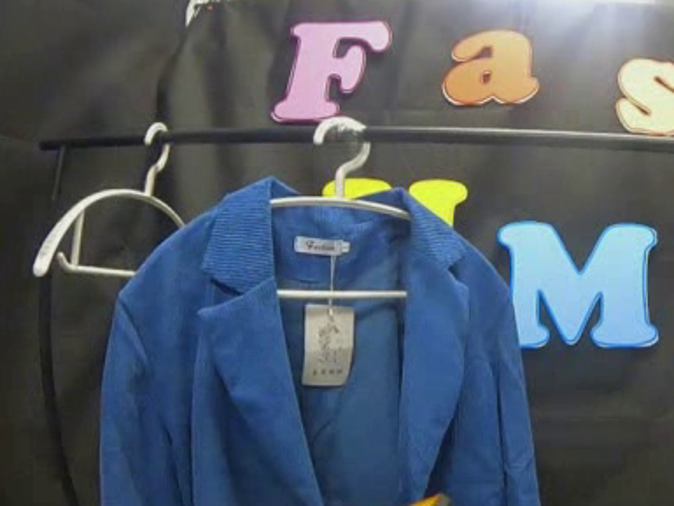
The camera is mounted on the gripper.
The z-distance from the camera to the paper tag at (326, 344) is 54.9 cm.
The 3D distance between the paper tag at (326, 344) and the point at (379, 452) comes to 13.1 cm.
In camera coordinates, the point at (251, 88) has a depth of 139.4 cm.
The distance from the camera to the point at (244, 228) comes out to 48.6 cm.
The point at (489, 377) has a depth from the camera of 56.8 cm.
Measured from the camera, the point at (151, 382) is 46.6 cm away.
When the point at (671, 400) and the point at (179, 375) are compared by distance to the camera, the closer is the point at (179, 375).
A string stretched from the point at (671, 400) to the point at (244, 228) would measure 93.1 cm.
